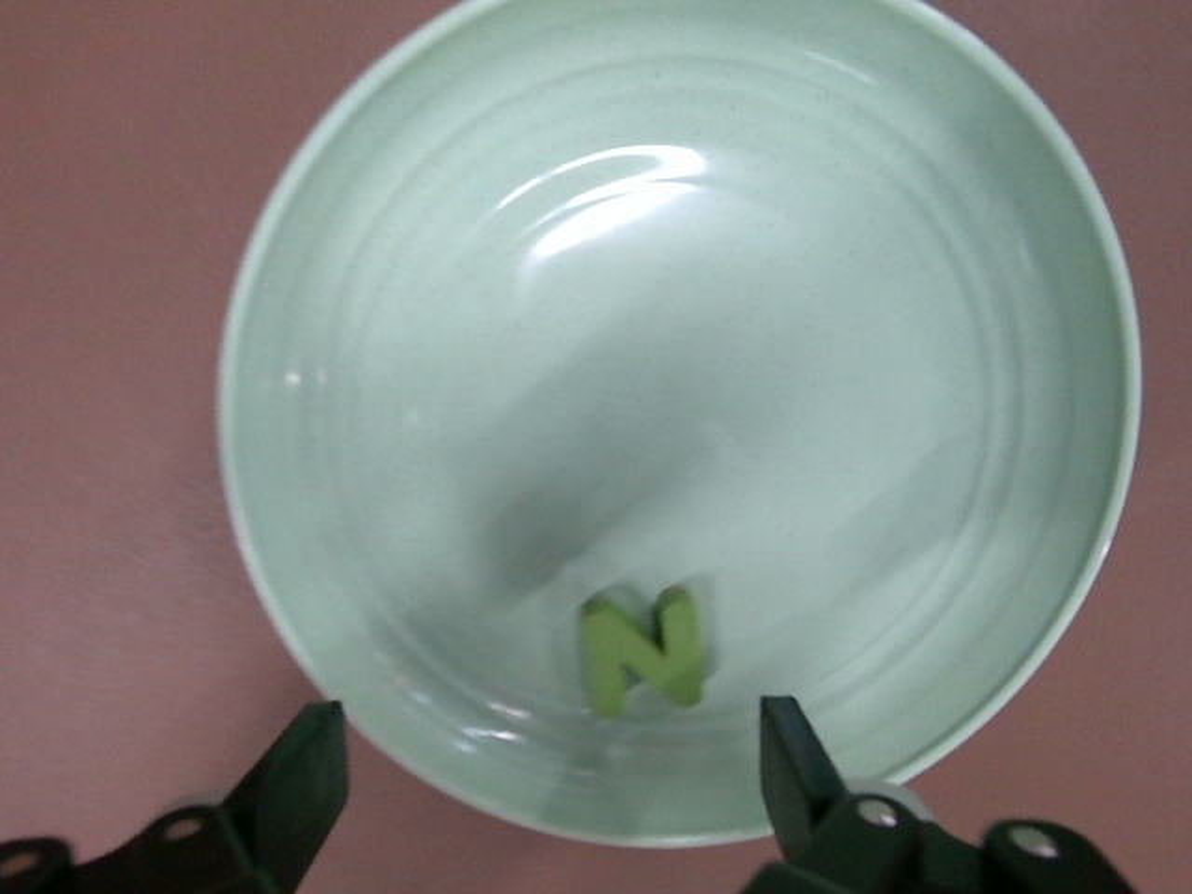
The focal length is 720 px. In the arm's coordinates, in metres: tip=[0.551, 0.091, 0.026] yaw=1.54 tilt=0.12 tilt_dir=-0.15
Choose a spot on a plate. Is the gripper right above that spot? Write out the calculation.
Plate: pixel (727, 302)
Going straight down, the gripper lands at: (559, 655)
Error right in the picture ≈ 0.041 m
Error up in the picture ≈ 0.090 m
Picture right, in the arm's axes = (cos(yaw), sin(yaw)) = (cos(1.54), sin(1.54)) = (0.031, 1.000)
Picture up, in the arm's axes = (-sin(yaw), cos(yaw)) = (-1.000, 0.031)
Move = error right * picture right + error up * picture up = 0.041 * (0.031, 1.000) + 0.090 * (-1.000, 0.031) = (-0.089, 0.044) m
Target = tip + move = (0.551, 0.091) + (-0.089, 0.044) = (0.462, 0.135) m
Length of the move = sqrt((-0.089)^2 + 0.044^2) = 0.099 m
Lined up (within 0.02 m)? 0.099 >= 0.02, so no
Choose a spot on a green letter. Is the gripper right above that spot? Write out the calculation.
Green letter: pixel (619, 647)
Going straight down, the gripper lands at: (559, 655)
Error right in the picture ≈ 0.016 m
Error up in the picture ≈ 0.005 m
Picture right, in the arm's axes = (cos(yaw), sin(yaw)) = (cos(1.54), sin(1.54)) = (0.031, 1.000)
Picture up, in the arm's axes = (-sin(yaw), cos(yaw)) = (-1.000, 0.031)
Move = error right * picture right + error up * picture up = 0.016 * (0.031, 1.000) + 0.005 * (-1.000, 0.031) = (-0.005, 0.016) m
Target = tip + move = (0.551, 0.091) + (-0.005, 0.016) = (0.546, 0.107) m
Length of the move = sqrt((-0.005)^2 + 0.016^2) = 0.017 m
Lined up (within 0.02 m)? 0.017 < 0.02, so yes
